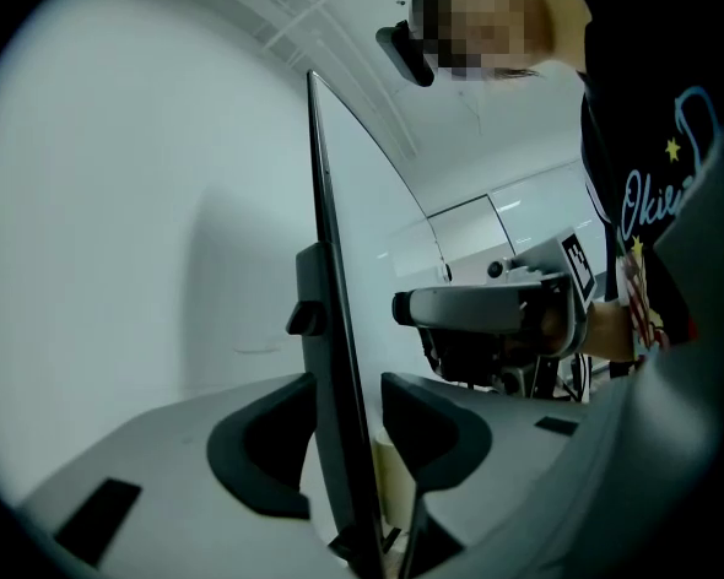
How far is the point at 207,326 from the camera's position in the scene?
0.891 ft

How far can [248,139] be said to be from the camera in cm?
43.8

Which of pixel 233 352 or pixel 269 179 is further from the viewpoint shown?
pixel 269 179

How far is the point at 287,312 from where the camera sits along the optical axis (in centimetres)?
43.1

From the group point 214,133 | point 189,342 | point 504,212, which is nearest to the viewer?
point 189,342

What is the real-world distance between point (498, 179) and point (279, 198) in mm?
2322

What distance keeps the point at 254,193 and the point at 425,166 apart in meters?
2.326

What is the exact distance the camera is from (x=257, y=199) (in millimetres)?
432

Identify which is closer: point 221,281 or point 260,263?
point 221,281

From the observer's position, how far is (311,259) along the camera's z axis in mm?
116

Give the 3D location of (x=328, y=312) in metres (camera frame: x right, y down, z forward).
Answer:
(-0.020, 0.014, 0.110)

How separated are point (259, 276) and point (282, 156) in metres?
0.504

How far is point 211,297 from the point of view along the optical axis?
29.0 centimetres

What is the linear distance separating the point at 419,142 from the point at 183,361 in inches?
109.41

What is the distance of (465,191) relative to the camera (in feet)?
5.982

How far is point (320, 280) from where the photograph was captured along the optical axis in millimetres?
113

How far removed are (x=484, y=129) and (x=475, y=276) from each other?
1.818 m

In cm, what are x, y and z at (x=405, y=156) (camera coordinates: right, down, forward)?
(56.9, -166.4, 199.0)

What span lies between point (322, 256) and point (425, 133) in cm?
263.0

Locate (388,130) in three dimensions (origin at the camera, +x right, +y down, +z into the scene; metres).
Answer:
(0.301, -1.657, 1.561)

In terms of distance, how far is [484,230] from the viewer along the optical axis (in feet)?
6.060

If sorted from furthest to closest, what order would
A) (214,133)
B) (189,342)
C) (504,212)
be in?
(504,212) → (214,133) → (189,342)

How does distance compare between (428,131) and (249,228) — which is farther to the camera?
(428,131)
